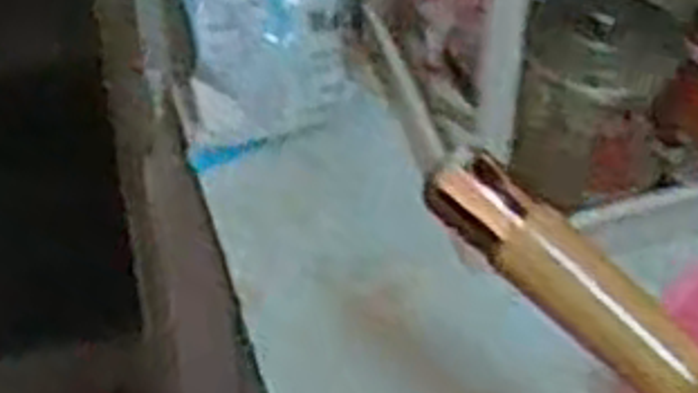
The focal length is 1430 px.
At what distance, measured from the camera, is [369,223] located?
2.535 ft

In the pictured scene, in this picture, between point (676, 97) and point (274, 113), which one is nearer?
point (676, 97)

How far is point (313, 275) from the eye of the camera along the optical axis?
749mm

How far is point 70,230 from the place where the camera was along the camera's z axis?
2218 mm

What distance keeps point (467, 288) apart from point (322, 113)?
0.134m

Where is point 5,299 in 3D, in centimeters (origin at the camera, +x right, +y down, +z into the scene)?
(-53.1, 16.0, 218.8)

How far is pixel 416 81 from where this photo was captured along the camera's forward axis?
2.640 feet

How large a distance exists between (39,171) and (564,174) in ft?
5.166

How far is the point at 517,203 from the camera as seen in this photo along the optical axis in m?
0.536

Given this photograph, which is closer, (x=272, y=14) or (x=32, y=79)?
(x=272, y=14)

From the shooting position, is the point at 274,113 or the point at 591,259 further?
the point at 274,113

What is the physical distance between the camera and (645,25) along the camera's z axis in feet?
2.313

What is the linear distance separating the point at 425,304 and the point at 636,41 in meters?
0.170

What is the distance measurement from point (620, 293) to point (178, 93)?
1.189 ft

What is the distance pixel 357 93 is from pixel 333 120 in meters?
0.021

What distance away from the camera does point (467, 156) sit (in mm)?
539

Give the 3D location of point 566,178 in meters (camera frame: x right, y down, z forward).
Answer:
(0.108, -0.009, 0.721)

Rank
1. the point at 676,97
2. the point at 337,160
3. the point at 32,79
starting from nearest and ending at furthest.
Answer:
1. the point at 676,97
2. the point at 337,160
3. the point at 32,79

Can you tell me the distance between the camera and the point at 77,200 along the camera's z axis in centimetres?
221.9

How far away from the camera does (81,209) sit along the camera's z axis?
2208 millimetres

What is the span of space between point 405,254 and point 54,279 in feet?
4.983

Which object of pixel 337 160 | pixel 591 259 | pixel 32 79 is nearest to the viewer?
pixel 591 259

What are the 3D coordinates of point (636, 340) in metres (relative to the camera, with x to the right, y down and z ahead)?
(0.101, 0.051, 0.515)
